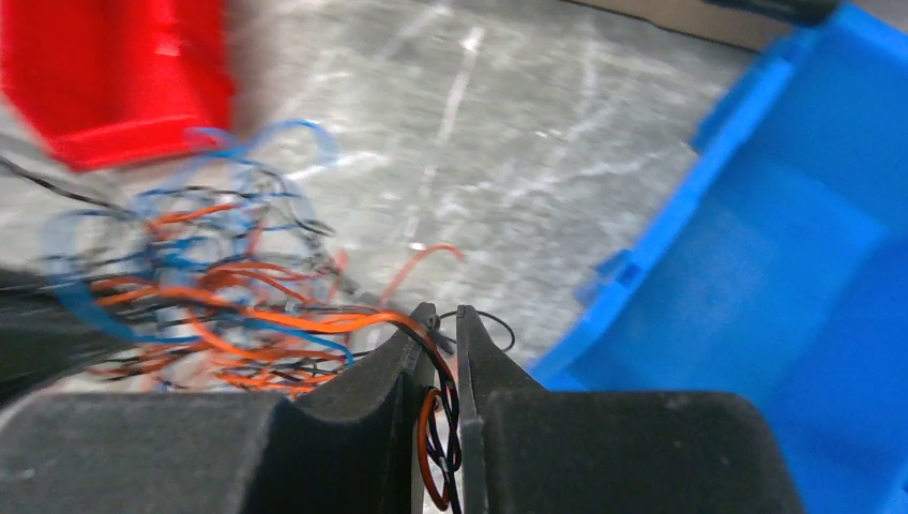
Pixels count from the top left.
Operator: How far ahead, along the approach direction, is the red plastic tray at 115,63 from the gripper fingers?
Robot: 27.6 centimeters
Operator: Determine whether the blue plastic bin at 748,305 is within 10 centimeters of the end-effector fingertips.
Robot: nope
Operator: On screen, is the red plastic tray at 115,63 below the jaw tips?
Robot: nope
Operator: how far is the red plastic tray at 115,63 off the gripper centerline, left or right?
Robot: left 27.7 centimeters
